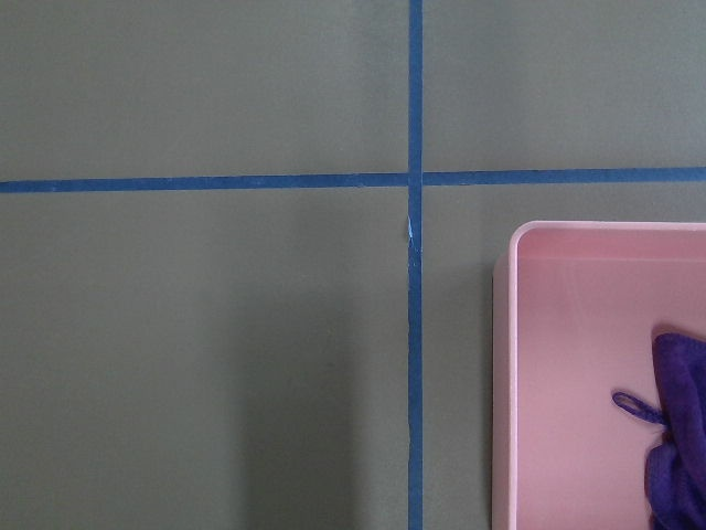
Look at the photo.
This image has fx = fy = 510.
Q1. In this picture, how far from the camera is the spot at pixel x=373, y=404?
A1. Estimated at 15 inches.

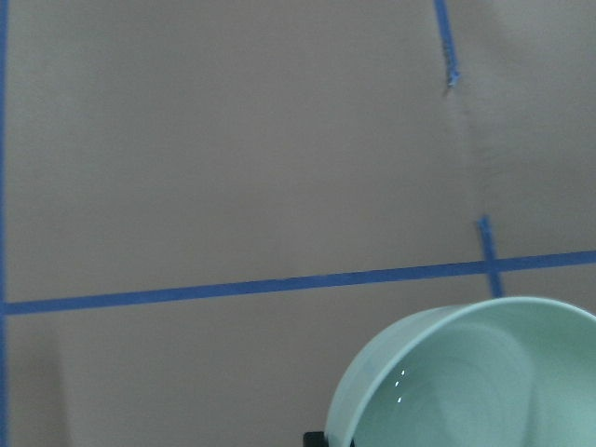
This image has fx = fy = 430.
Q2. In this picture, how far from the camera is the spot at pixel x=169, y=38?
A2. Estimated at 15 inches.

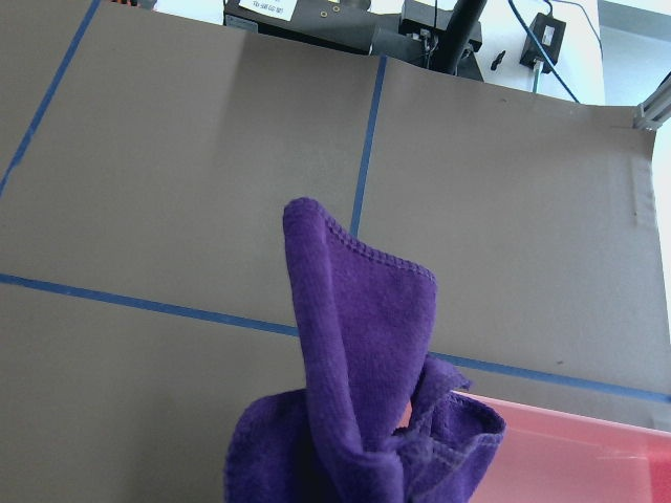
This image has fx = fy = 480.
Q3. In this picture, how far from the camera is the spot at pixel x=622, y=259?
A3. Estimated at 24 inches.

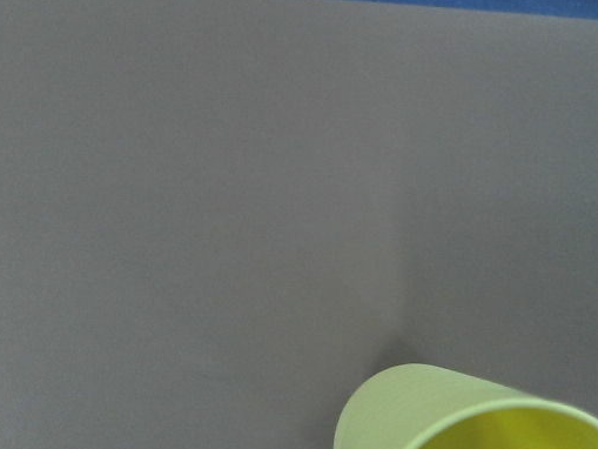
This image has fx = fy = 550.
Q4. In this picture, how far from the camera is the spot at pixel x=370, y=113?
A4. Estimated at 8 inches.

